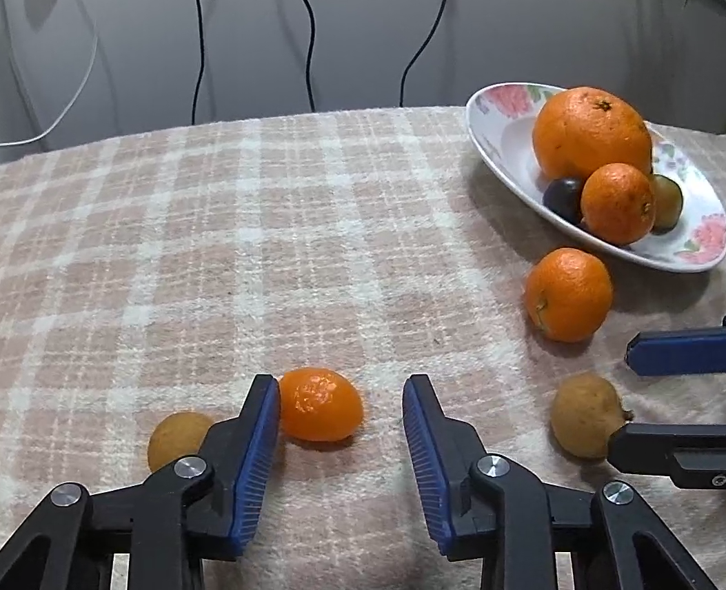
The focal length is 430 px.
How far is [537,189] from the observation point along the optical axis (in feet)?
0.713

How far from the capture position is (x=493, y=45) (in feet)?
1.388

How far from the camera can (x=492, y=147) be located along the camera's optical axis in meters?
0.210

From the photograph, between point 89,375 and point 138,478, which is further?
point 89,375

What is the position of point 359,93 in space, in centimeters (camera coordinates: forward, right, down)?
(44.5, -0.2, -22.9)

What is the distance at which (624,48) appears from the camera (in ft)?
1.442

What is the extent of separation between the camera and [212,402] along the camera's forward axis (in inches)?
5.47

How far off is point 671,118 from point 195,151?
0.753 meters

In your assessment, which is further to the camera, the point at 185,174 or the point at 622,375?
the point at 185,174

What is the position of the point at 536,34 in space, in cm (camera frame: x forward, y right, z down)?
(41.5, 21.7, -31.3)

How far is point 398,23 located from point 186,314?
389 millimetres

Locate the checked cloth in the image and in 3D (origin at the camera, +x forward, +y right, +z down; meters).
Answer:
(227, 247), at (0.183, -0.061, -0.021)

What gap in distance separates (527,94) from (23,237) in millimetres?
331

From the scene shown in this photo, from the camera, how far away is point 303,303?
16.8 centimetres

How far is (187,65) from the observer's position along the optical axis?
368 mm

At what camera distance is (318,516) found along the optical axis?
0.117 metres

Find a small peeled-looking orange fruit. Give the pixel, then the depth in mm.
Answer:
[321,404], 123 mm

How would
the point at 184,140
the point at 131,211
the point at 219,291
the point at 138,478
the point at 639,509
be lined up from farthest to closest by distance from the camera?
1. the point at 184,140
2. the point at 131,211
3. the point at 219,291
4. the point at 138,478
5. the point at 639,509

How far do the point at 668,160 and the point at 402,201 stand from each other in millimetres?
200

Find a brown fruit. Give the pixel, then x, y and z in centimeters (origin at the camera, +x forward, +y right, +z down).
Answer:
(176, 440), at (10.9, -5.3, 4.3)
